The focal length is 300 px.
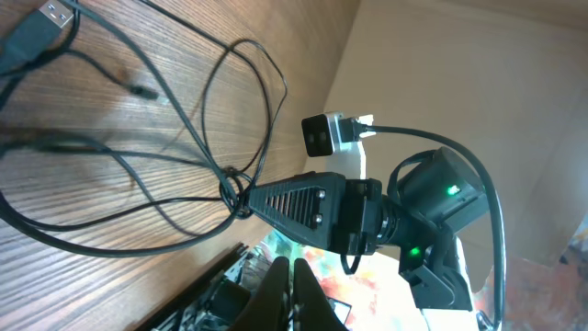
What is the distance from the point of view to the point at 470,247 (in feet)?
2.803

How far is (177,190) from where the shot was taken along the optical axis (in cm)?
35.2

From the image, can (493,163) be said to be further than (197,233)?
Yes

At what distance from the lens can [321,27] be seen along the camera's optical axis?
62.3 cm

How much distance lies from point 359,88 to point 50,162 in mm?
839

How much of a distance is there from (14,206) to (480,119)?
97.8 cm

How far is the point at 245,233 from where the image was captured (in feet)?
2.169

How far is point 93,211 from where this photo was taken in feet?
0.809

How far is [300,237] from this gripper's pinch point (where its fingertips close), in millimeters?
156

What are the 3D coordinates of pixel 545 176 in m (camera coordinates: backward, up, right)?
(-0.825, -0.029, 0.701)

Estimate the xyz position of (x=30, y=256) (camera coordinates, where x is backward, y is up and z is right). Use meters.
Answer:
(-0.210, -0.064, -0.188)

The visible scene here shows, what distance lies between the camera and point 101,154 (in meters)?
0.234

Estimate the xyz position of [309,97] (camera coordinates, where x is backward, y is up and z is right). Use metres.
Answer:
(-0.740, 0.170, 0.035)

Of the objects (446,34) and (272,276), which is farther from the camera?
(446,34)

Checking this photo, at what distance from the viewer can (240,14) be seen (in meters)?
0.341

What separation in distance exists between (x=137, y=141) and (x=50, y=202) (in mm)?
81

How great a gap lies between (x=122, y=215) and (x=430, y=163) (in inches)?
11.70

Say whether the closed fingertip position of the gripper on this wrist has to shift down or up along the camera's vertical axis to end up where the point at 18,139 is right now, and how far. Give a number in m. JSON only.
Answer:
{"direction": "up", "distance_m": 0.050}

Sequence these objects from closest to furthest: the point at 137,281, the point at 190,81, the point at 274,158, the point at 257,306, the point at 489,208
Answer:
1. the point at 257,306
2. the point at 489,208
3. the point at 190,81
4. the point at 137,281
5. the point at 274,158

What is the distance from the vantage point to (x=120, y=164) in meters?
0.256

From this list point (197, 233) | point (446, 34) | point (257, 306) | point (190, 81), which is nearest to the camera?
point (257, 306)

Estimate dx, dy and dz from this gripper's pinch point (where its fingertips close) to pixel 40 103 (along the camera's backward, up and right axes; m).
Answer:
(-0.085, 0.072, -0.154)

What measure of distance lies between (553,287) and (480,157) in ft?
6.569

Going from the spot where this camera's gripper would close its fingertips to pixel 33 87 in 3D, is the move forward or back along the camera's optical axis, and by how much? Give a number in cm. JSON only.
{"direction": "forward", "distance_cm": 7.8}

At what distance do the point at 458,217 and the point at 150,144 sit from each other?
303 millimetres

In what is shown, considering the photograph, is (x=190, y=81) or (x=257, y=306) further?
(x=190, y=81)

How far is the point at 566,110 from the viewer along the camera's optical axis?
79.3 centimetres
